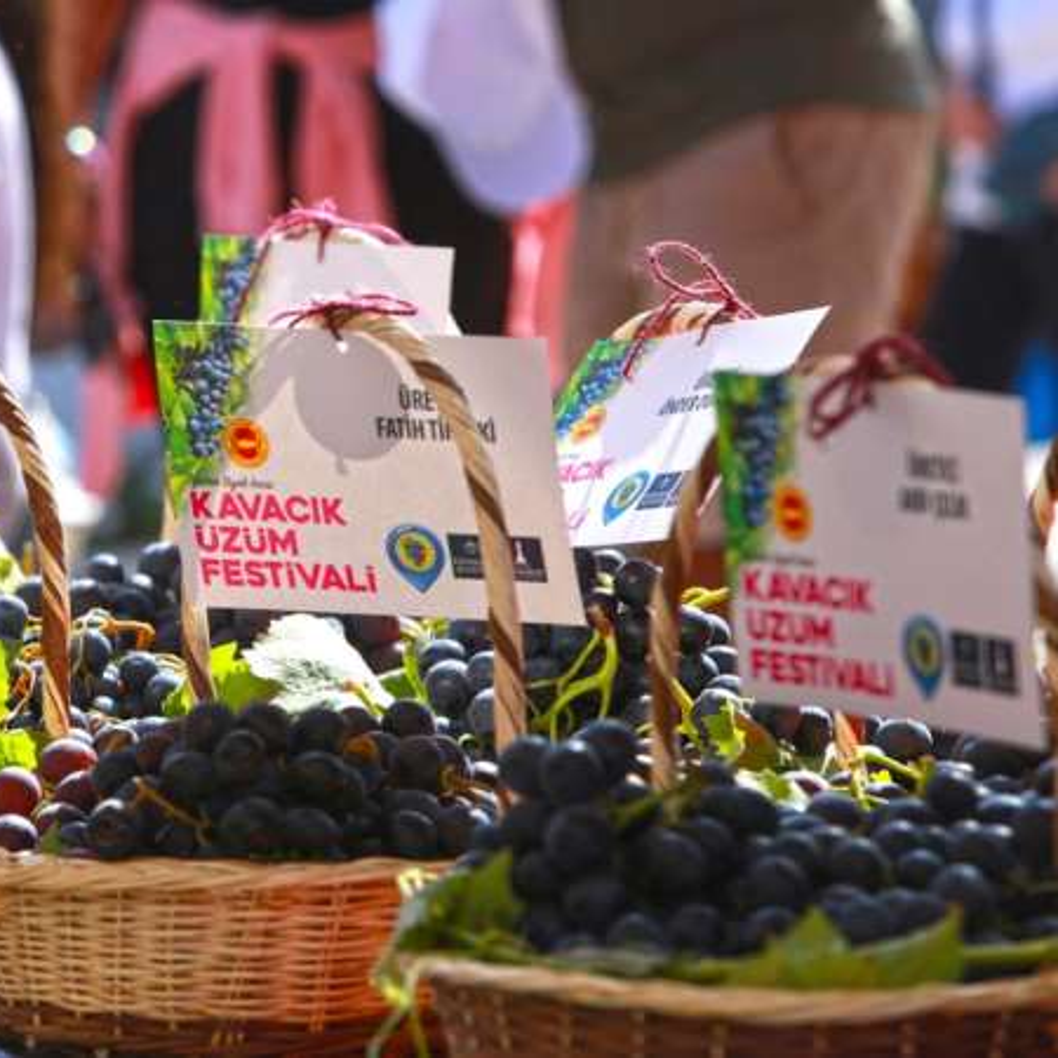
<question>Going by depth from the camera, is the woven basket handle near <29, 480> the nearer one relative to the string bow knot near <866, 379>? Answer yes or no.</question>
<answer>no</answer>
<question>checking depth order, pixel <248, 299> or the bunch of dark grape near <243, 786> nearer the camera?</question>
<answer>the bunch of dark grape near <243, 786></answer>
<question>Would you say the white sign card near <356, 473> sits under 0.67 m away from the camera? Answer yes or no.</question>
<answer>no</answer>
<question>What distance is the basket rim near <139, 871> from the camera at?</question>
<answer>approx. 1.47 m</answer>
